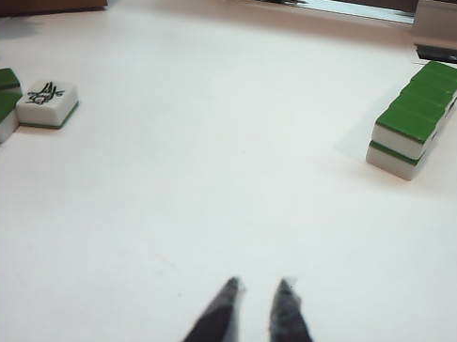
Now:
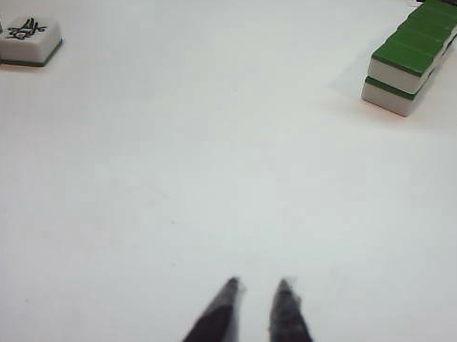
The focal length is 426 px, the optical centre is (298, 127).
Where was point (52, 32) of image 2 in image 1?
[69, 96]
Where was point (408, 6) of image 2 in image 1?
[411, 63]
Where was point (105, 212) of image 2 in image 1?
[114, 284]
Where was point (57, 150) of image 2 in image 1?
[70, 218]
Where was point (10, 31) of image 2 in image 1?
[30, 96]
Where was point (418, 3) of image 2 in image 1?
[421, 61]
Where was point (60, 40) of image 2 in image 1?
[76, 102]
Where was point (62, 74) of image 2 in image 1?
[77, 137]
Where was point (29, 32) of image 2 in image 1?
[48, 96]
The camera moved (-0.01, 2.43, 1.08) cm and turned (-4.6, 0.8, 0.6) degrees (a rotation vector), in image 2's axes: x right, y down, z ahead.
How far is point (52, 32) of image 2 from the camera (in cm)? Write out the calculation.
In image 1: (69, 96)
Lens distortion: small
Corrected for the turn = (69, 96) rotated by (4.6, -0.8, -0.6) degrees = (59, 63)
Shift in y = 63 - 32 = 31 px
Pixels from centre = 63 - 127 = -64 px
Depth = (focal length · move down - pixels from centre · move ahead) / shift = (426 · 2.43 - (-64) · 1.08) / 31 = (1035.18 - (-69.12)) / 31 = 1104.3 / 31 = 35.6 cm
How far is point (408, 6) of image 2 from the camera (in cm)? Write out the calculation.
In image 1: (411, 63)
Lens distortion: small
Corrected for the turn = (411, 63) rotated by (4.6, -0.8, -0.6) degrees = (405, 27)
Shift in y = 27 - 6 = 21 px
Pixels from centre = 27 - 127 = -100 px
Depth = (focal length · move down - pixels from centre · move ahead) / shift = (426 · 2.43 - (-100) · 1.08) / 21 = (1035.18 - (-108)) / 21 = 1143.18 / 21 = 54.4 cm
